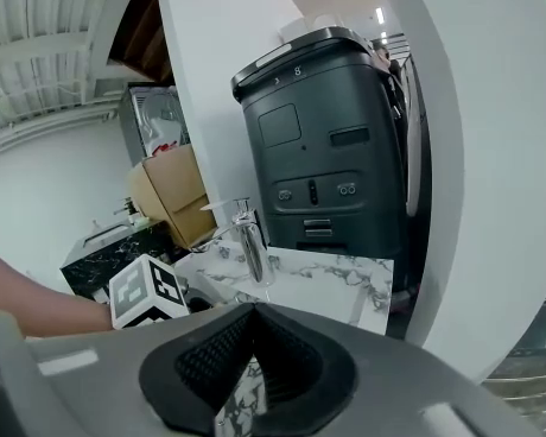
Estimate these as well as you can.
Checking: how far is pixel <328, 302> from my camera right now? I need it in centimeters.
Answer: 26.2
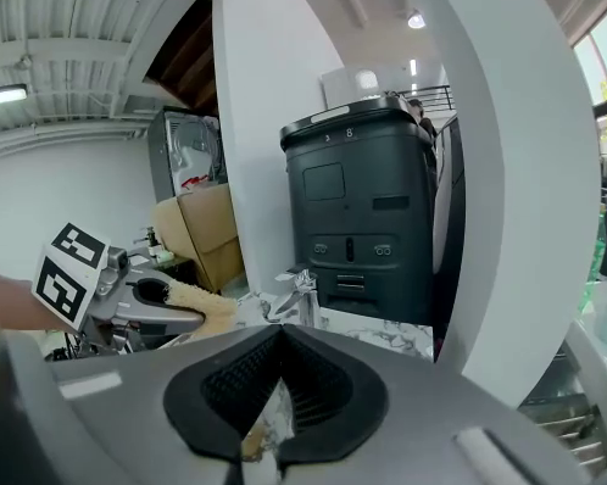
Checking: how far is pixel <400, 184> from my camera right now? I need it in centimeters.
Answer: 53.7
